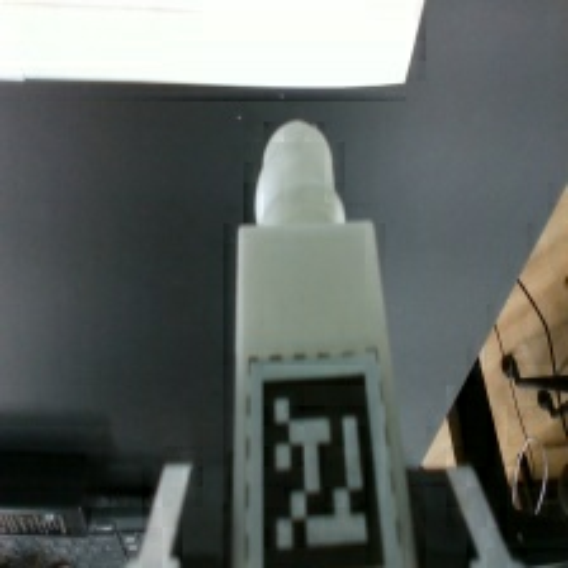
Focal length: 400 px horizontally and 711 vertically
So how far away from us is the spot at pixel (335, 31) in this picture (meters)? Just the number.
0.175

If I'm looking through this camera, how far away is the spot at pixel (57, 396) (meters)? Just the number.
0.347

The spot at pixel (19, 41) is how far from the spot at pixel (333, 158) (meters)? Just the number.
0.162

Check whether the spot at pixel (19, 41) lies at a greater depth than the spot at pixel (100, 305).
No

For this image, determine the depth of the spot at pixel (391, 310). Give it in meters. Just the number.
0.328

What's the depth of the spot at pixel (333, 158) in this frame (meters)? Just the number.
0.247

